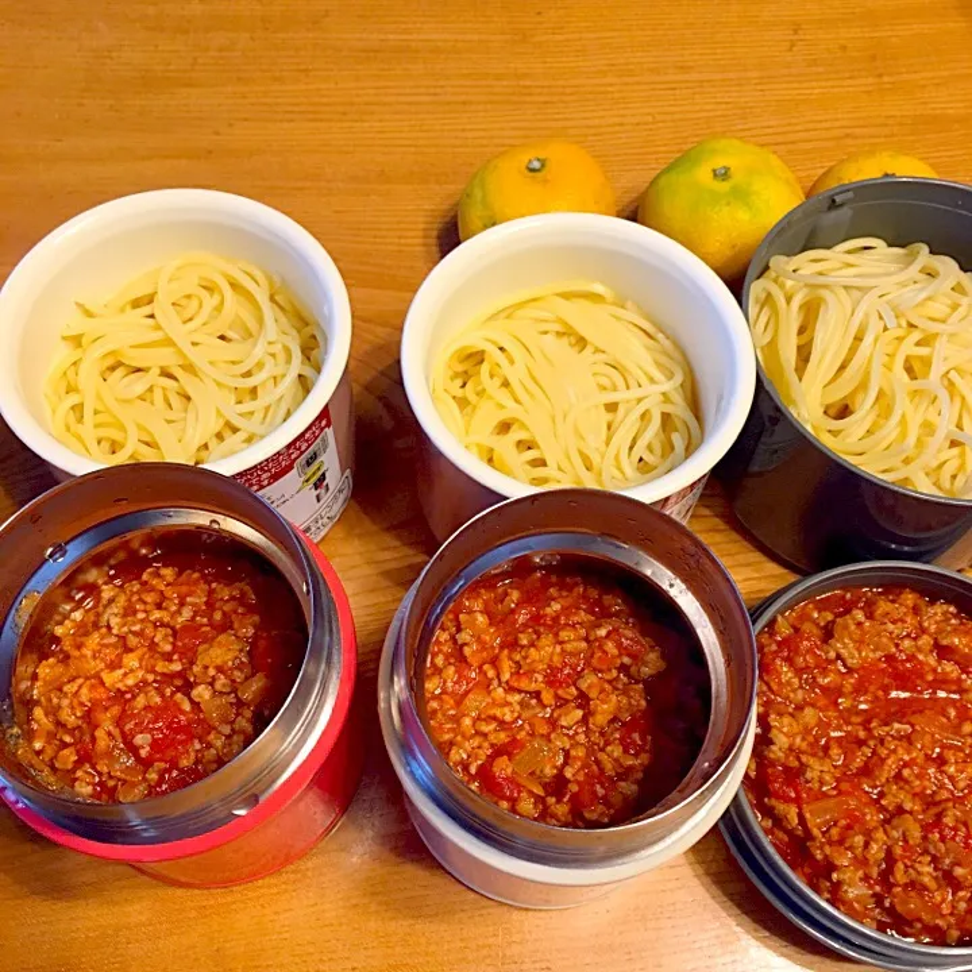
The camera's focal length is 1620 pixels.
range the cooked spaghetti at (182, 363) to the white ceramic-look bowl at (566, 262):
12.0 cm
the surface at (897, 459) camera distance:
48.4 cm
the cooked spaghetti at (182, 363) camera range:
48.8 cm
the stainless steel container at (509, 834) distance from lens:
39.3 cm
